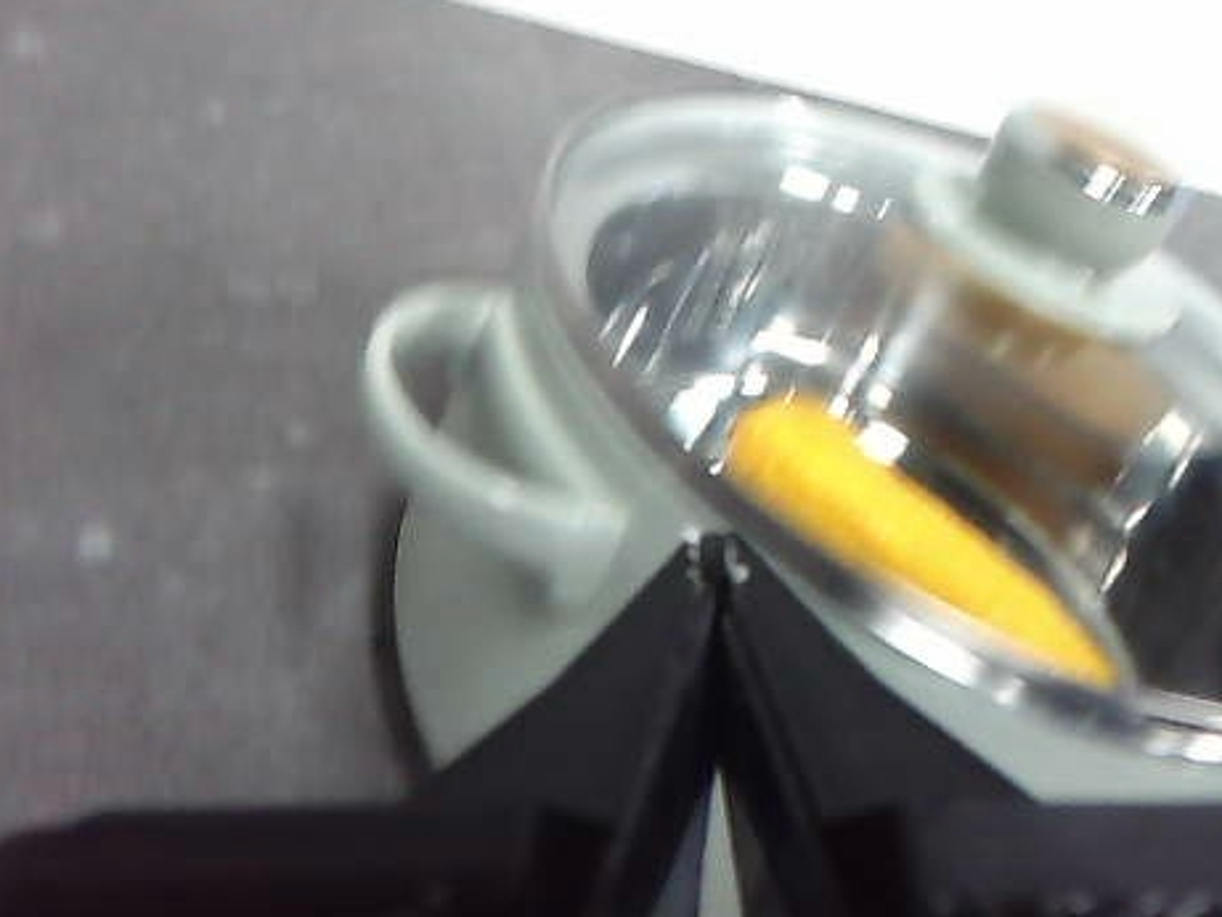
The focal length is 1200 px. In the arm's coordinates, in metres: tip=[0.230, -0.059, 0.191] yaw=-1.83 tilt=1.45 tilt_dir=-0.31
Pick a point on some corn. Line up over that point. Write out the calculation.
Corn: pixel (907, 528)
Going straight down, the gripper lands: below the image
Gap right in the image: about 0.090 m
Gap up in the image: about 0.159 m
Image right, in the arm's axes = (cos(yaw), sin(yaw)) = (cos(-1.83), sin(-1.83)) = (-0.256, -0.967)
Image up, in the arm's axes = (-sin(yaw), cos(yaw)) = (0.967, -0.256)
Move = gap right * image right + gap up * image up = 0.090 * (-0.256, -0.967) + 0.159 * (0.967, -0.256) = (0.131, -0.128) m
Goal = tip + move = (0.230, -0.059) + (0.131, -0.128) = (0.361, -0.187) m
Distance to move = sqrt(0.131^2 + (-0.128)^2) = 0.183 m
Lined up to begin with (within 0.02 m)? 0.183 >= 0.02, so no
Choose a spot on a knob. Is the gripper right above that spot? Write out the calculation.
Knob: pixel (1072, 194)
Going straight down, the gripper lands: below the image
Gap right in the image: about 0.079 m
Gap up in the image: about 0.144 m
Image right, in the arm's axes = (cos(yaw), sin(yaw)) = (cos(-1.83), sin(-1.83)) = (-0.256, -0.967)
Image up, in the arm's axes = (-sin(yaw), cos(yaw)) = (0.967, -0.256)
Move = gap right * image right + gap up * image up = 0.079 * (-0.256, -0.967) + 0.144 * (0.967, -0.256) = (0.119, -0.113) m
Goal = tip + move = (0.230, -0.059) + (0.119, -0.113) = (0.349, -0.172) m
Distance to move = sqrt(0.119^2 + (-0.113)^2) = 0.164 m
Lined up (within 0.02 m)? 0.164 >= 0.02, so no
